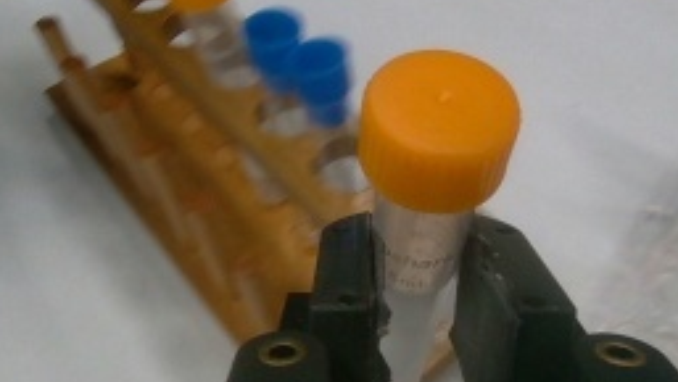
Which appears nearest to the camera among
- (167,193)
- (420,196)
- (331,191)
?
(420,196)

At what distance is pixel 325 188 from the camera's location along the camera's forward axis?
0.553ft

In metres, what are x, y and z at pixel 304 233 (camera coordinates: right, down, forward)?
(-0.014, 0.018, 0.243)

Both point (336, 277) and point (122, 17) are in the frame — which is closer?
point (336, 277)

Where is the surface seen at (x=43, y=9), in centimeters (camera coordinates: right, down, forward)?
(-18.8, -11.6, 38.1)

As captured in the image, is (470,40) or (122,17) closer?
(122,17)

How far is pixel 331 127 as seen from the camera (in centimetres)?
15.9

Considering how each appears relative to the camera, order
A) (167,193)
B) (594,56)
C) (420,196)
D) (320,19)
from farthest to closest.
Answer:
1. (320,19)
2. (594,56)
3. (167,193)
4. (420,196)

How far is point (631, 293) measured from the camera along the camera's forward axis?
0.234 meters

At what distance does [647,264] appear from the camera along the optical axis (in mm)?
243

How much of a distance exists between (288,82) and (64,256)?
164 millimetres

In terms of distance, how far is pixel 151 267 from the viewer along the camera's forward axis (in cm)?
25.4

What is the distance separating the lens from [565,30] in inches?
13.77

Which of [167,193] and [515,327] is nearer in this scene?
[515,327]

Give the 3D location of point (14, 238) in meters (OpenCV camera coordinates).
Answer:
(-0.149, 0.022, 0.268)

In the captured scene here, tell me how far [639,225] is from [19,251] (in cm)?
28.3

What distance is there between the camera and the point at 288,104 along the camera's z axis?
0.558 feet

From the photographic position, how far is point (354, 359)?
0.074m

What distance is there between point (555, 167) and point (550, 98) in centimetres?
5.0

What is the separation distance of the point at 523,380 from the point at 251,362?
1.40 inches

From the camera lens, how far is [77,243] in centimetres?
26.4

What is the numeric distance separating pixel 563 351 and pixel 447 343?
14.4 centimetres

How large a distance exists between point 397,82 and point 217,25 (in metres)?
0.134
